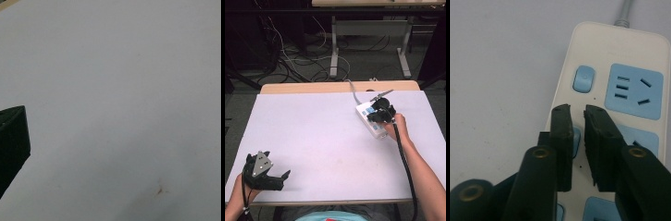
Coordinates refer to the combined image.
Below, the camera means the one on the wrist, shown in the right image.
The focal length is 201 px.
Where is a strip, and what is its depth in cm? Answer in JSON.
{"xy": [636, 59], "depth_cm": 13.3}
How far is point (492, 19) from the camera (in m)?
0.188
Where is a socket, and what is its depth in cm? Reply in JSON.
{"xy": [636, 90], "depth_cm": 12.4}
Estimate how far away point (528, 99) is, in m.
0.157
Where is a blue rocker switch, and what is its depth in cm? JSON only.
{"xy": [583, 78], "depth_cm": 12.7}
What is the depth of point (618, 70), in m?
0.130
